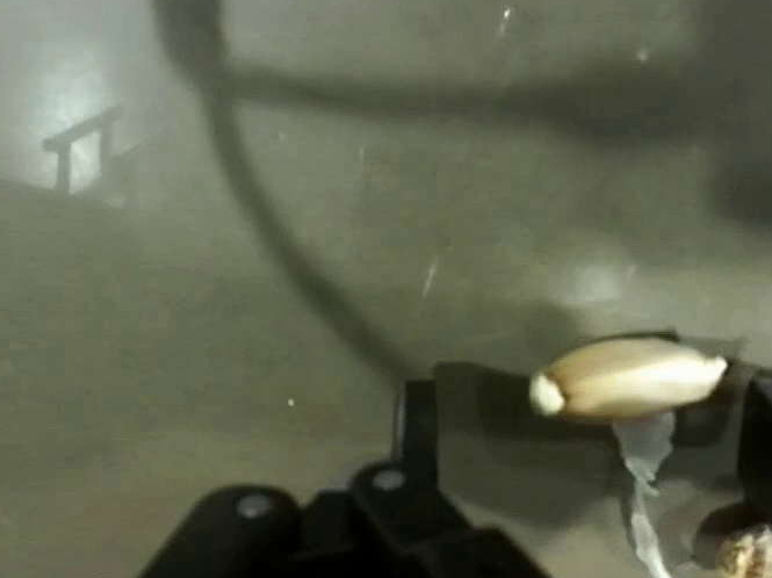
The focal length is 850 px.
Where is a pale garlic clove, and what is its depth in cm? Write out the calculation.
Position in the image: (625, 378)
Edges: (531, 394), (725, 361)
Size in the image = √((725 − 531)² + (394 − 361)²) = 197 px
Physical size ≈ 3.8 cm
Distance from the camera = focal length × physical size / size in the image = 850 × 3.8 / 197 = 16.4 cm
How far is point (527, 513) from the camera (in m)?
0.189
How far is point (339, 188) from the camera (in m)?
0.159
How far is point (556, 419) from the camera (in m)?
0.175
